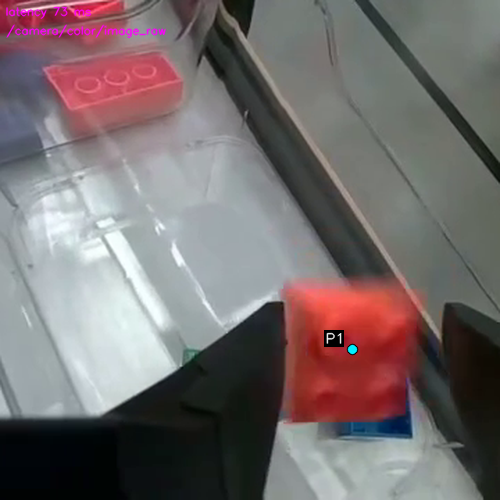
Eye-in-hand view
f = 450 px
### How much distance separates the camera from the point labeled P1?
Roughly 9.4 cm.

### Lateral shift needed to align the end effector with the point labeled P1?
0.3 cm left.

